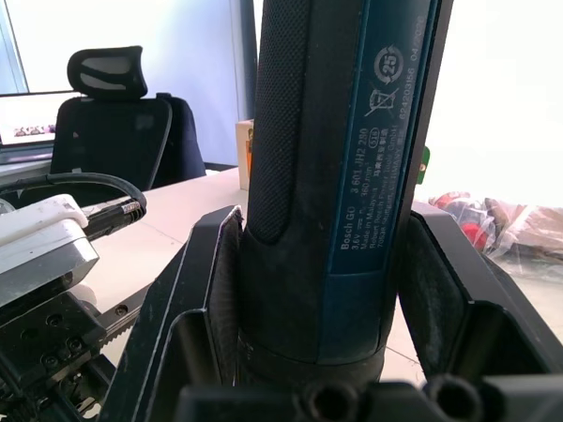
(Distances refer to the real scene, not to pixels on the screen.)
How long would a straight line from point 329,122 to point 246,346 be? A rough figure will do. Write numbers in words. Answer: Six centimetres.
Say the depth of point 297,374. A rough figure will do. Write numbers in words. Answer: Eight centimetres.
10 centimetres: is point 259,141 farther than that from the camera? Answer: Nope.
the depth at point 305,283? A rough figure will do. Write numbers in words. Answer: Eight centimetres.
